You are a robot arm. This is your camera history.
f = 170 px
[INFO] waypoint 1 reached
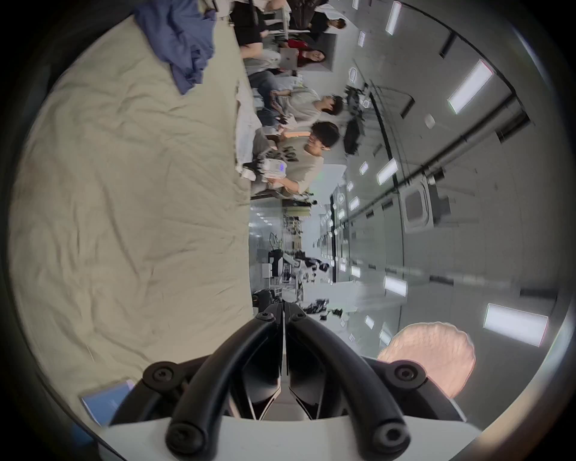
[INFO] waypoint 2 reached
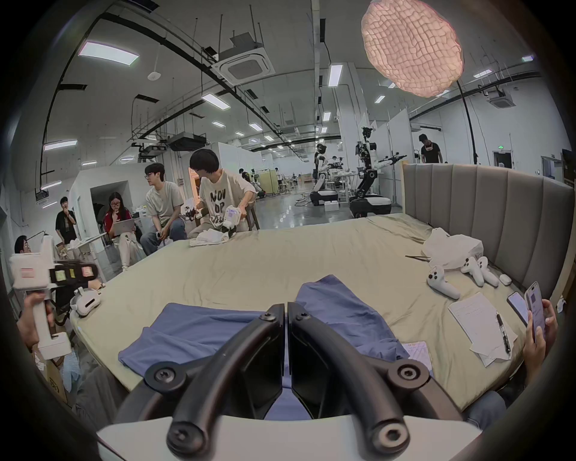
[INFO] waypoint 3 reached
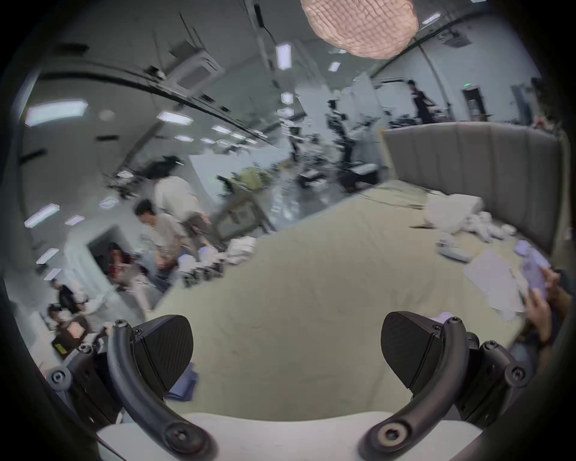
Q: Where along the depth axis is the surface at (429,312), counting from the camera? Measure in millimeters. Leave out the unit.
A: 282
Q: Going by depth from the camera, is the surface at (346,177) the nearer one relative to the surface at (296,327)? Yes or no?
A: No
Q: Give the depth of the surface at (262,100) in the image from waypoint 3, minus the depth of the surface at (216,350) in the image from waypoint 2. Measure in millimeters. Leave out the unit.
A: 5489
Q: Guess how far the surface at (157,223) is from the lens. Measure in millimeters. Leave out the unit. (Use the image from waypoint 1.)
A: 304
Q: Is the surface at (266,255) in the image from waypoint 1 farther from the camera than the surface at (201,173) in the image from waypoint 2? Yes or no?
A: Yes
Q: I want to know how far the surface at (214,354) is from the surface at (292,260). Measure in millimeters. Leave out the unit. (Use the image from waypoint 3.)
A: 510
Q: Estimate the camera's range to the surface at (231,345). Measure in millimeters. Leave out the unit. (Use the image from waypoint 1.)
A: 59
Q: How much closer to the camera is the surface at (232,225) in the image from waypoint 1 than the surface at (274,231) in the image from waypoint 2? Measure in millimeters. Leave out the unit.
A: 423
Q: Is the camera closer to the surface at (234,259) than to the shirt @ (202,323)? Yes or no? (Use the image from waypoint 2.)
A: No
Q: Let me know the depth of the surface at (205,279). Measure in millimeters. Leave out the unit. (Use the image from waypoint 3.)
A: 1034
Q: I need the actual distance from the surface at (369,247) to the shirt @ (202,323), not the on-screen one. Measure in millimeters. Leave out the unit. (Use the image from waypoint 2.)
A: 691
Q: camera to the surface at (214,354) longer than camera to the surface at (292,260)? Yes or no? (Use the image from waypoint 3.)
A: No
